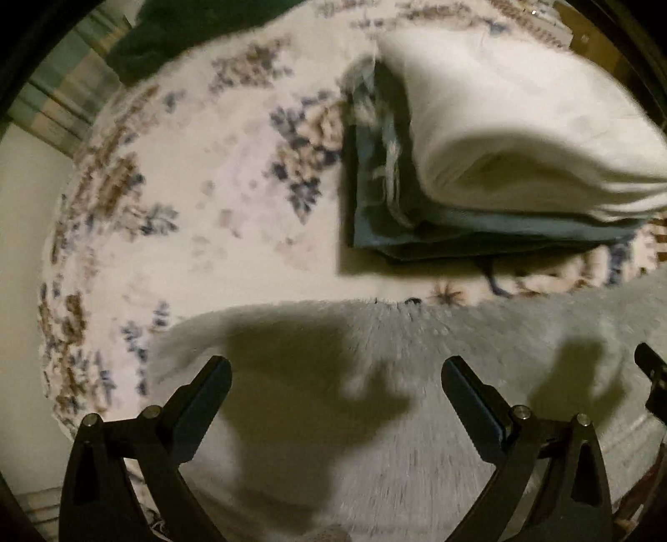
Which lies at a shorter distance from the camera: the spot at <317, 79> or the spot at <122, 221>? spot at <317, 79>
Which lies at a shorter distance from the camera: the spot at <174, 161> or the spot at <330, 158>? spot at <330, 158>
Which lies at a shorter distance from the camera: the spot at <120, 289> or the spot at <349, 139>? spot at <349, 139>
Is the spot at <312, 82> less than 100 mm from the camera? no
